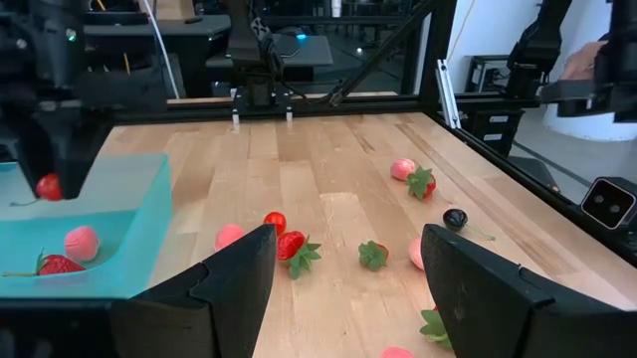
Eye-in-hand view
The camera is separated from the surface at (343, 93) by 0.674 metres.
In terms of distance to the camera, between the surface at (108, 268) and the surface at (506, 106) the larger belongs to the surface at (506, 106).
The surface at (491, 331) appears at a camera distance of 0.069 metres.
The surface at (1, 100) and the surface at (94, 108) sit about 0.065 metres from each other.
